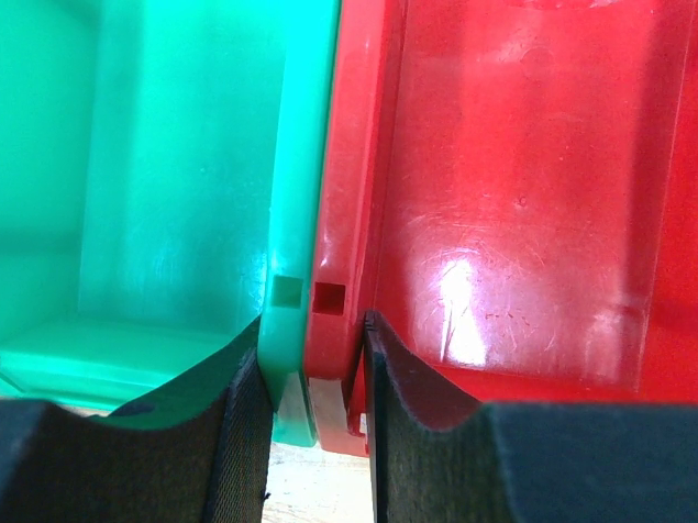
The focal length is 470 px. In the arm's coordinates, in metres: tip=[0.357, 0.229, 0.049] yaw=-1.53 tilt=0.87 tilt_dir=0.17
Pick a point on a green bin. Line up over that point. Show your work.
Green bin: pixel (177, 166)
Spot straight below the gripper: (323, 323)
Gap right in the picture ≈ -0.066 m
Gap up in the picture ≈ 0.057 m
Picture right, in the arm's axes = (cos(yaw), sin(yaw)) = (cos(-1.53), sin(-1.53)) = (0.041, -0.999)
Picture up, in the arm's axes = (-sin(yaw), cos(yaw)) = (0.999, 0.041)
Move = gap right × picture right + gap up × picture up = -0.066 × (0.041, -0.999) + 0.057 × (0.999, 0.041) = (0.054, 0.068) m
Goal = tip + move = (0.357, 0.229) + (0.054, 0.068) = (0.411, 0.297) m
Distance to move = √(0.054² + 0.068²) = 0.087 m
Lined up before the move (within 0.02 m)? 0.087 ≥ 0.02, so no
